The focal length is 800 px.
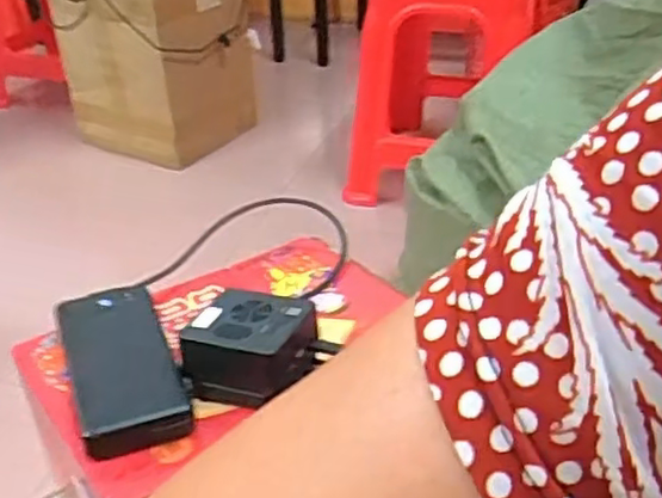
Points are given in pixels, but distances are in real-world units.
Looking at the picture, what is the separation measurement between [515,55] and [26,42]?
4.867 feet

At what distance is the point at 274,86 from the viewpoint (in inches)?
89.33

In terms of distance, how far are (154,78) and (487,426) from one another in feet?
5.14

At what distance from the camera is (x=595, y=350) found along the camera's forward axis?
152mm

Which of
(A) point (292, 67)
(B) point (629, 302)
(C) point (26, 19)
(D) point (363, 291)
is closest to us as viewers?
(B) point (629, 302)

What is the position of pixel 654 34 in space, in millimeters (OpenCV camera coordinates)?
(368, -245, 912)

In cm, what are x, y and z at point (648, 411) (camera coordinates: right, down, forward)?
(6.1, 3.1, 15.3)

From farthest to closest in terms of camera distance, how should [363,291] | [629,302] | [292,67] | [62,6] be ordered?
1. [292,67]
2. [62,6]
3. [363,291]
4. [629,302]

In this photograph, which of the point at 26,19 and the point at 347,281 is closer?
the point at 347,281

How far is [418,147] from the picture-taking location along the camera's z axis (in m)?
1.50

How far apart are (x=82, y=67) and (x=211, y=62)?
0.936 feet

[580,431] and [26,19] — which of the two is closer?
[580,431]

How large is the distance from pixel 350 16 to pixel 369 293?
1984 mm

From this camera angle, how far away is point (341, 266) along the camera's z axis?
696 mm

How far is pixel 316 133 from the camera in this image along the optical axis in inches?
83.68

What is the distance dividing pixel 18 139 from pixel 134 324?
1.58 m

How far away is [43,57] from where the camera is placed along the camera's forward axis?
2110 mm

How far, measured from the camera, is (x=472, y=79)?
70.61 inches

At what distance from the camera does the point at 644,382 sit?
152mm

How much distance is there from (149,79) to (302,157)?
1.582ft

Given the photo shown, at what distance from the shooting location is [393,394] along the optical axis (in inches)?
6.78

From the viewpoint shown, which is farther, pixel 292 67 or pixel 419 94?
pixel 292 67

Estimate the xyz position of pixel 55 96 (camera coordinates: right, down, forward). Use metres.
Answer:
(-0.731, -0.405, 2.120)
